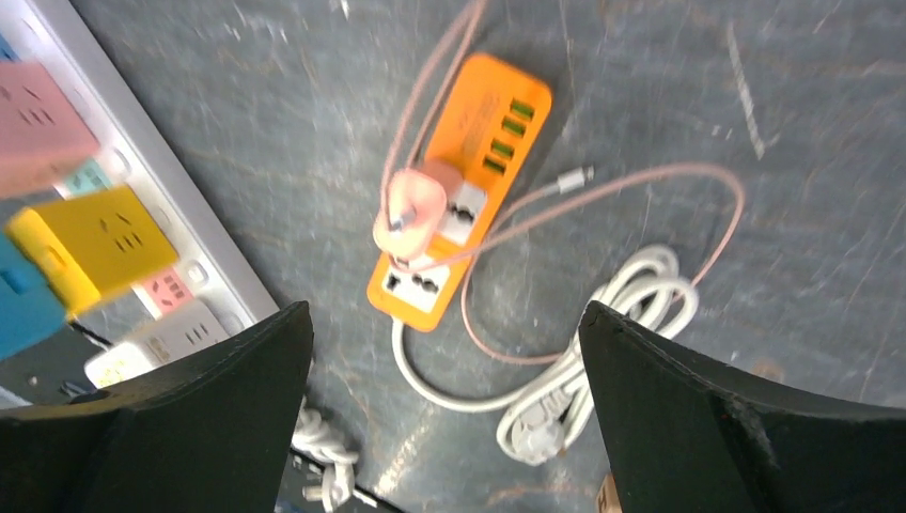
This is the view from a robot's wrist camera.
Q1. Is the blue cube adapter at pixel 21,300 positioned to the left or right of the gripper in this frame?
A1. left

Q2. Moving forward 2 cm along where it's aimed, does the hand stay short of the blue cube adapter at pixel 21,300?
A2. yes

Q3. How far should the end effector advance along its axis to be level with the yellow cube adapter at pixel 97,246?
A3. 8.9 cm

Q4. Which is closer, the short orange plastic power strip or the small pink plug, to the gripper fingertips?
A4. the small pink plug

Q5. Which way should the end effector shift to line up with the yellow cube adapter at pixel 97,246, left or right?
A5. left

